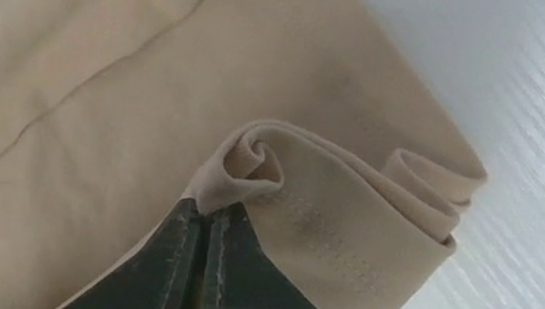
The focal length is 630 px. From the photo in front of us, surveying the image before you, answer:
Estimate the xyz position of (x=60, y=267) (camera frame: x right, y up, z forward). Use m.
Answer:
(-0.084, -0.045, 0.246)

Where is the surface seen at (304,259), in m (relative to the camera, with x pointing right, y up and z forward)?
(0.009, -0.029, 0.177)

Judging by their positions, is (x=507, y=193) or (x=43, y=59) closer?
(x=507, y=193)

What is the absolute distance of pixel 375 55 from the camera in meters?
0.203

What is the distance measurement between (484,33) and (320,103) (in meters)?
0.054

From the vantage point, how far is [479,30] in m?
0.194

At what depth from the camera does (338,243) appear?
7.04 inches

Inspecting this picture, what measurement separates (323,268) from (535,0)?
9.9cm

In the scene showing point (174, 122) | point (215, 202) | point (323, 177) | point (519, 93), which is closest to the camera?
point (215, 202)

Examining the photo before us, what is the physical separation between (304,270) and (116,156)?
3.66 inches

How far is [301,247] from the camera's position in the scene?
0.575 ft

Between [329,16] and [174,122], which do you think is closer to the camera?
[329,16]

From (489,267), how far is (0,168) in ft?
0.613

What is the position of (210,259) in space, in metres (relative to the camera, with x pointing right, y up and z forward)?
(-0.010, -0.017, 0.104)

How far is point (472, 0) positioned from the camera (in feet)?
0.634

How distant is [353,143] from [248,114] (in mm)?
37

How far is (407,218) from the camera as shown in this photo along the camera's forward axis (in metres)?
0.186

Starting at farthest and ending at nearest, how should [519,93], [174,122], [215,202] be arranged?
[174,122], [519,93], [215,202]

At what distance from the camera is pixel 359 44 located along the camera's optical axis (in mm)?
204

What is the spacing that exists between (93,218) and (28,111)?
50mm

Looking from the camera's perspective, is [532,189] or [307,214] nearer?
[307,214]

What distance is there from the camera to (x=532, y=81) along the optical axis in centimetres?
19.1

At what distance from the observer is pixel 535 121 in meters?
0.192
